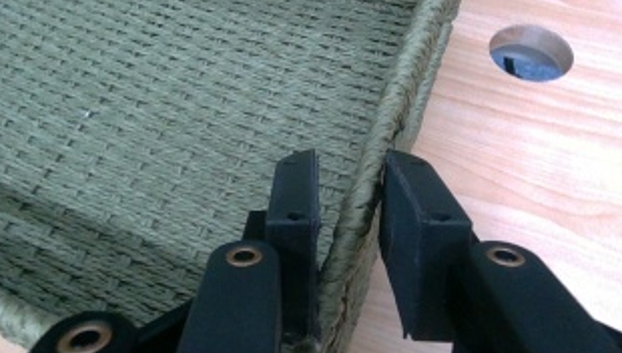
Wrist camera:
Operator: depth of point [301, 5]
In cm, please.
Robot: 28.6 centimetres
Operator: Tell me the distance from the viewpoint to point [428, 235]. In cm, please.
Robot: 7.6 centimetres
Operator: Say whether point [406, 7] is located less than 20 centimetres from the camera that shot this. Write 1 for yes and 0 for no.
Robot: 0
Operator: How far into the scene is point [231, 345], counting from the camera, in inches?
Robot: 2.1 inches
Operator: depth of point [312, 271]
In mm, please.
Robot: 80 millimetres
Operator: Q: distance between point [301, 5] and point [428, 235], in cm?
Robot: 24.5 centimetres
